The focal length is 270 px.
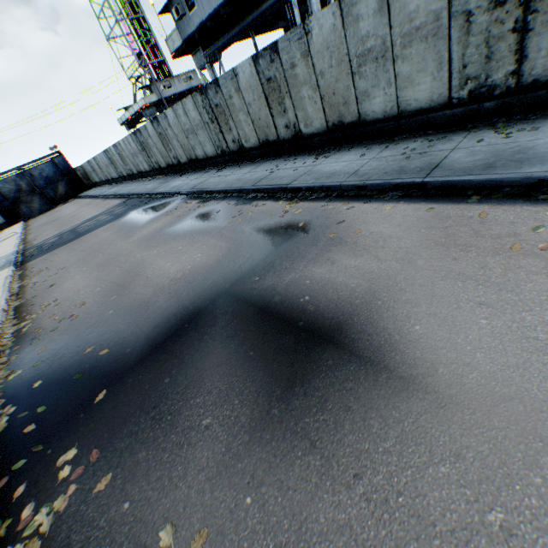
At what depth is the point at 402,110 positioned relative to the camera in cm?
730

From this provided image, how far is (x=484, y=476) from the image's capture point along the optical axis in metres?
1.81

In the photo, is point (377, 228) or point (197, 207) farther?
point (197, 207)

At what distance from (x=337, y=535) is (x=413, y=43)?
8.84 meters

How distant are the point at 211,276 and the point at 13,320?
6340 mm

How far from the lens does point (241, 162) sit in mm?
13336

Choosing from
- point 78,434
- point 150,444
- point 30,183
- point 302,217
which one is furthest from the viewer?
point 30,183

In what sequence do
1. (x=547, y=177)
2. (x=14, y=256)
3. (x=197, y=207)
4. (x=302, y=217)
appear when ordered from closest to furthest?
(x=547, y=177)
(x=302, y=217)
(x=197, y=207)
(x=14, y=256)

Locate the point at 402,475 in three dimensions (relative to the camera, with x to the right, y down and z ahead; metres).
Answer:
(0.92, 1.44, 1.96)

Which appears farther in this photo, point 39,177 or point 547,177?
point 39,177

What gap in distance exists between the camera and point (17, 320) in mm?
7371

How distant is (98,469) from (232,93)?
494 inches

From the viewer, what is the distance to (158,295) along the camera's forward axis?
18.3ft

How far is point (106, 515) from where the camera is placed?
246 centimetres

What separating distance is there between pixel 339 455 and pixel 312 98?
9801 millimetres

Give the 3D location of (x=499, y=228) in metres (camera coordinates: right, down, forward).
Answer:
(2.99, -0.61, 3.64)

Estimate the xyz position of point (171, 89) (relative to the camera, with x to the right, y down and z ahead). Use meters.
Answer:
(-13.37, -24.12, 35.81)

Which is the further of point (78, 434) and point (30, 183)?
point (30, 183)

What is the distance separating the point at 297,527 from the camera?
6.34 feet

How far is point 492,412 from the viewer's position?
207 centimetres

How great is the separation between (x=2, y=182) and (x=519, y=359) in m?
53.3

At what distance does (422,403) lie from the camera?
2283 millimetres

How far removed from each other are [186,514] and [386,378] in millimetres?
2059
